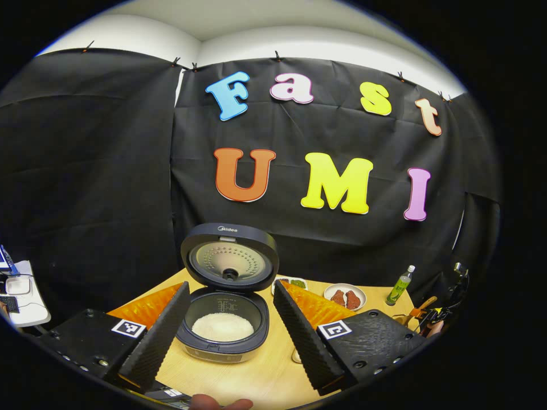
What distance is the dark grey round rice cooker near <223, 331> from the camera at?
35.6 centimeters

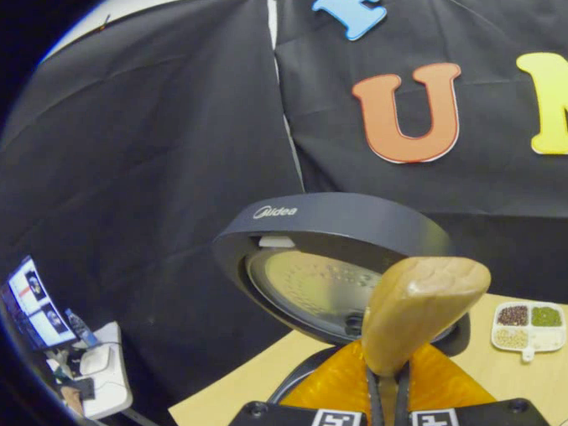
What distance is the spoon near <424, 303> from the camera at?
6.7 centimeters

